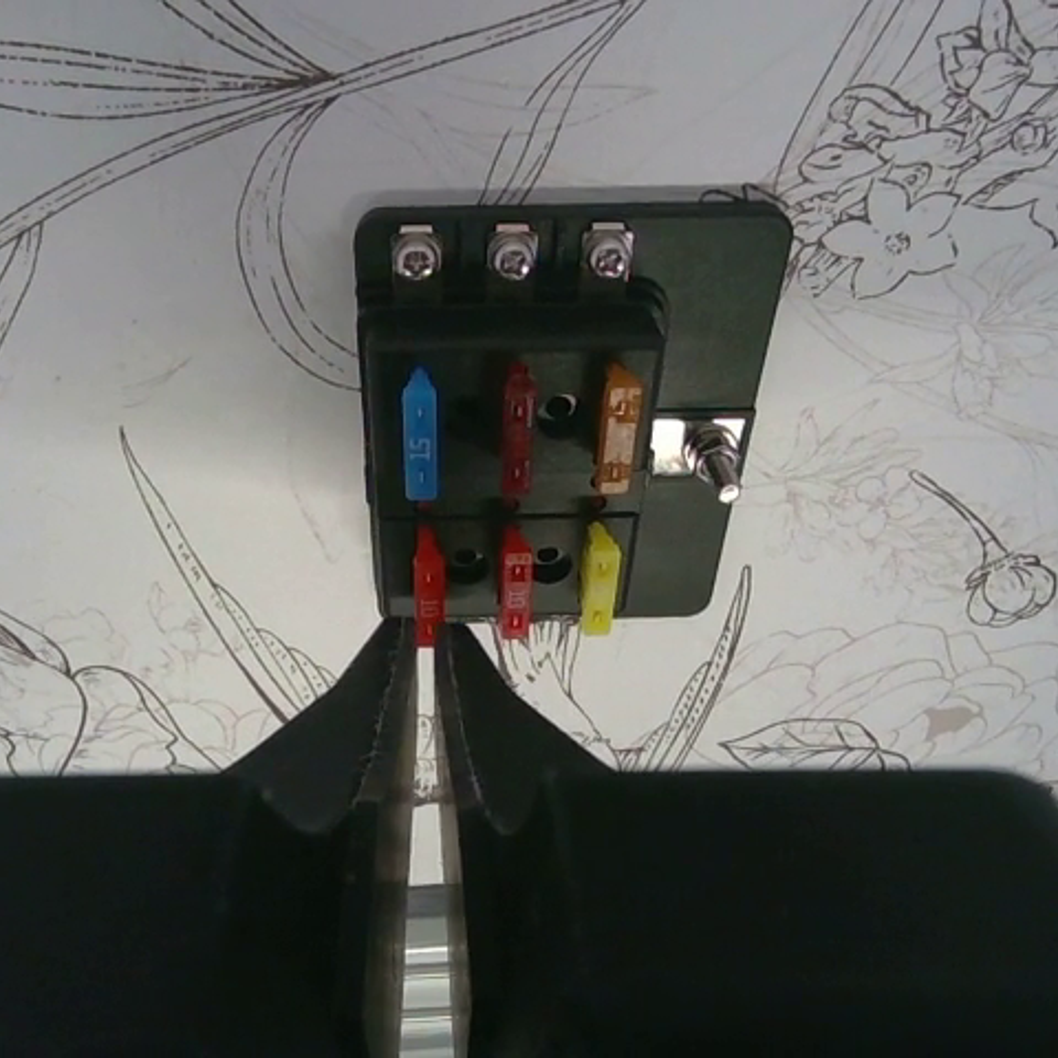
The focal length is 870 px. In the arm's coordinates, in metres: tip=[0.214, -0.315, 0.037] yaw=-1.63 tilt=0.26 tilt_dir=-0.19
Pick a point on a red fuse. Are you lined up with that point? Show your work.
Red fuse: at (428, 567)
Where the gripper would land: (396, 598)
Gap right in the picture ≈ 0.005 m
Gap up in the picture ≈ 0.010 m
Picture right, in the arm's axes = (cos(yaw), sin(yaw)) = (cos(-1.63), sin(-1.63)) = (-0.059, -0.998)
Picture up, in the arm's axes = (-sin(yaw), cos(yaw)) = (0.998, -0.059)
Move = gap right · picture right + gap up · picture up = 0.005 · (-0.059, -0.998) + 0.010 · (0.998, -0.059) = (0.010, -0.006) m
Goal = tip + move = (0.214, -0.315) + (0.010, -0.006) = (0.224, -0.321) m
Distance to move = √(0.010² + (-0.006)²) = 0.012 m
Lined up (within 0.02 m)? 0.012 < 0.02, so yes
